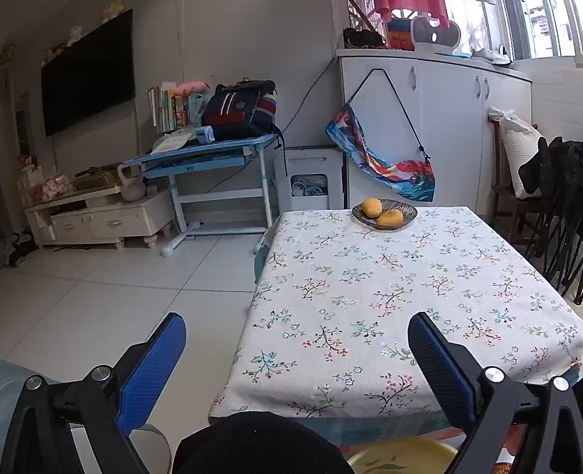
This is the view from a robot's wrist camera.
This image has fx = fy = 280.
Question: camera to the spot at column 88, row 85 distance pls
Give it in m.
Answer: 1.46 m

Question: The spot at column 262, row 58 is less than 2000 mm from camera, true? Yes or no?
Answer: yes

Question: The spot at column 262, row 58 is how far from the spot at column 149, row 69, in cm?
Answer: 80 cm

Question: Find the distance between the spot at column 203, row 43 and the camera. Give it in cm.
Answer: 136 cm

